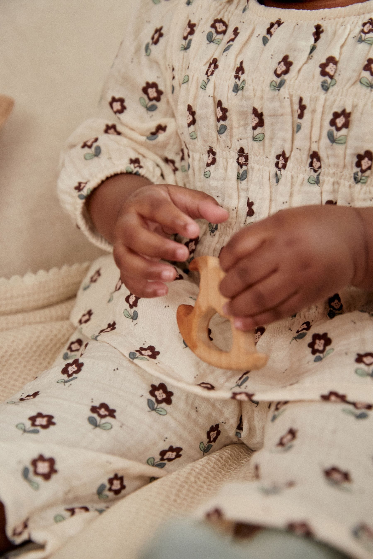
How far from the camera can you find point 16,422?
0.49 m

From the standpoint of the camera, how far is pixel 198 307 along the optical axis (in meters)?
0.49

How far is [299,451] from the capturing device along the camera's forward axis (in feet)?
1.31

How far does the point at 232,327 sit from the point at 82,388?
199 mm

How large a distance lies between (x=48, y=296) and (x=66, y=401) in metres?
0.31

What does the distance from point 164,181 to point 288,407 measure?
1.30 ft

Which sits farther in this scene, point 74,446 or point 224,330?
point 224,330

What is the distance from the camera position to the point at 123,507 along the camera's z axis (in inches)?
17.2

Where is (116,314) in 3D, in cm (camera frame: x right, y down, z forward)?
(-9, 5, 64)

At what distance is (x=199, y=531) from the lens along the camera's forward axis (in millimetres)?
330

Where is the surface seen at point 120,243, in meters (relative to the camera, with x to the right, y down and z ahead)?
(-0.08, -0.04, 0.55)

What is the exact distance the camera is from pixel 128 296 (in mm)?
637

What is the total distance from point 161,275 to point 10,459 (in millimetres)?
229

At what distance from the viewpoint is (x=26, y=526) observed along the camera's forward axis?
1.44ft

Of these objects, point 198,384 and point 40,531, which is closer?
point 40,531

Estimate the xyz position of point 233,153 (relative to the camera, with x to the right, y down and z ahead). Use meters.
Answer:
(0.06, -0.16, 0.62)

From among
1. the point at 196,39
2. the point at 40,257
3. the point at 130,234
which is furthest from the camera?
the point at 40,257

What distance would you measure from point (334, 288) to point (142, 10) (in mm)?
536

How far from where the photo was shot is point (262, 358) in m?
0.44

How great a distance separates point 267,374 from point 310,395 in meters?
0.09

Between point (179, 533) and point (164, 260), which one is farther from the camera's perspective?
point (164, 260)

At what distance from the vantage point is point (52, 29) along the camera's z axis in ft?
2.70

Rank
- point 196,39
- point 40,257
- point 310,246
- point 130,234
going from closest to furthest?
point 310,246 → point 130,234 → point 196,39 → point 40,257
